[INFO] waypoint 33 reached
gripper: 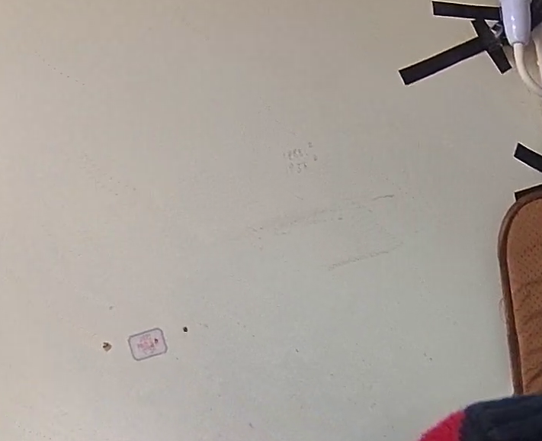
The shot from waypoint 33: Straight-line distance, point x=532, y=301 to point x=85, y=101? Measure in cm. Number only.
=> 50.2
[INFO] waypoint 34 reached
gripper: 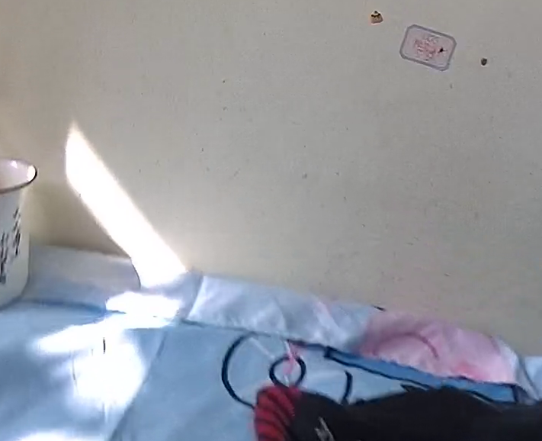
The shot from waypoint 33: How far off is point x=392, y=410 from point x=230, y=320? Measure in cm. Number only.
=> 19.1
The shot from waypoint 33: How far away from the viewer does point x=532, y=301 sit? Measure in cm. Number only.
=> 55.6
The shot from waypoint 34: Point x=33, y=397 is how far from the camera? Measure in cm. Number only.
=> 27.8
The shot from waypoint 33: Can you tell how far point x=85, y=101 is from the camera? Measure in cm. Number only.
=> 52.3
